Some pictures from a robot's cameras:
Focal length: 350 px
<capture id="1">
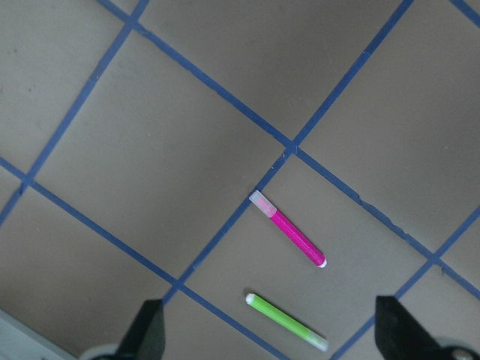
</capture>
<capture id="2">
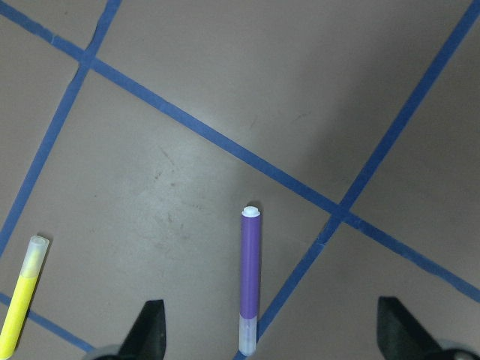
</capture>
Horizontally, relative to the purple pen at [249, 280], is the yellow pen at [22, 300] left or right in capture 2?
Left.

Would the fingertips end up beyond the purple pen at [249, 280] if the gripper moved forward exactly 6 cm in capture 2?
No.

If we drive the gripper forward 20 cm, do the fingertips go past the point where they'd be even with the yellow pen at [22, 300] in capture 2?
Yes.

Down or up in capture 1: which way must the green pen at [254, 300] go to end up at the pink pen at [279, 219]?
Up.

